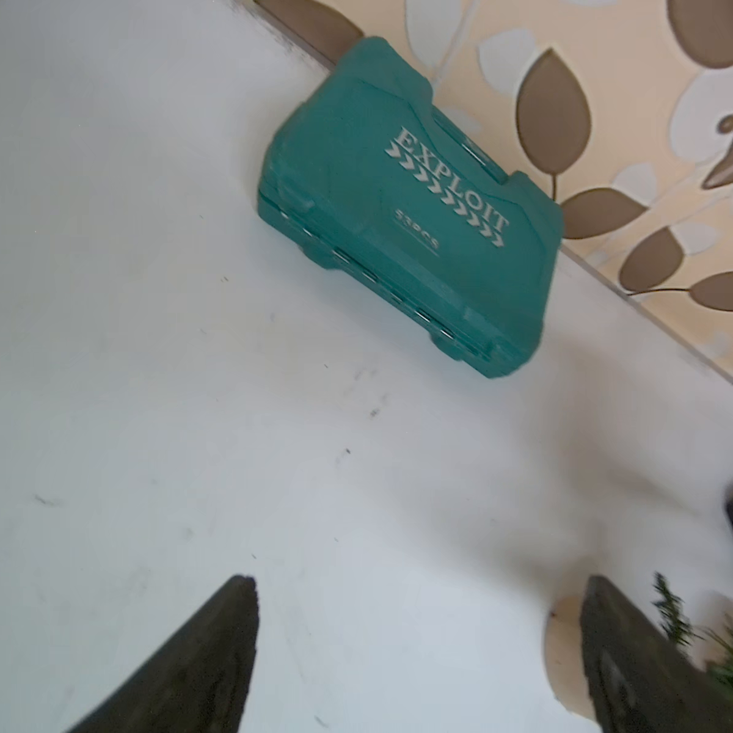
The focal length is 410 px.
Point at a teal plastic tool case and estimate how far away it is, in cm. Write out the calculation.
Position in the image: (391, 200)
Edges: (299, 107), (542, 322)
Size in the image = √((542 - 299)² + (322 - 107)²) = 324 px
Physical size ≈ 23.4 cm
Depth = focal length · physical size / size in the image = 410 · 23.4 / 324 = 29.6 cm
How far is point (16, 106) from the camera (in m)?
0.24
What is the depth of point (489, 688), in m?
0.28
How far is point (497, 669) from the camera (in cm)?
29.2
